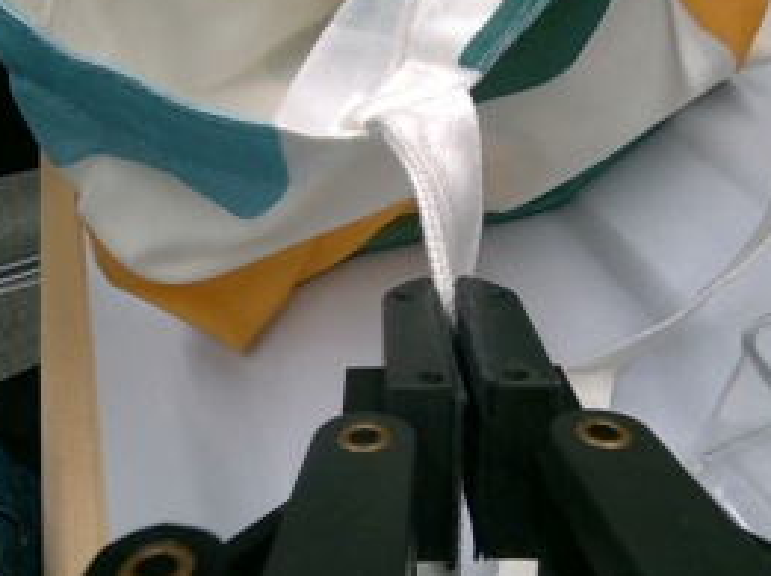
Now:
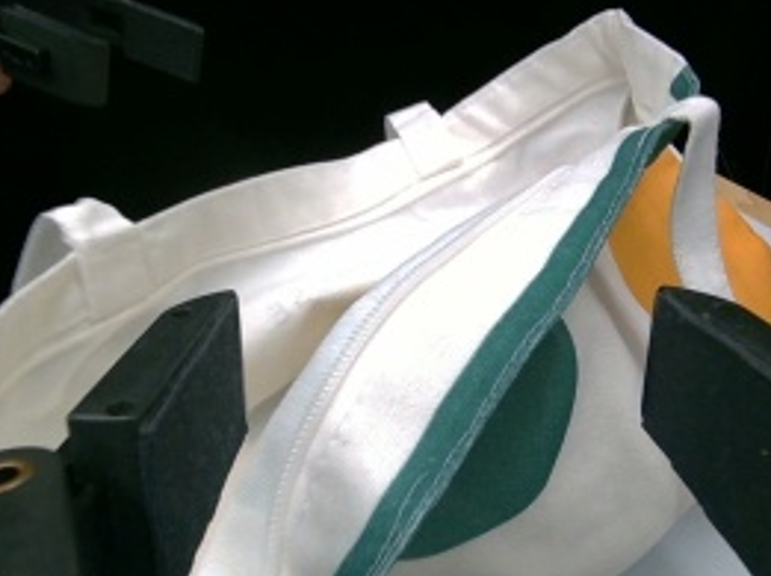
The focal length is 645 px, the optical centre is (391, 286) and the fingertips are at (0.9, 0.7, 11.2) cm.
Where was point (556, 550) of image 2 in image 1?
[567, 121]
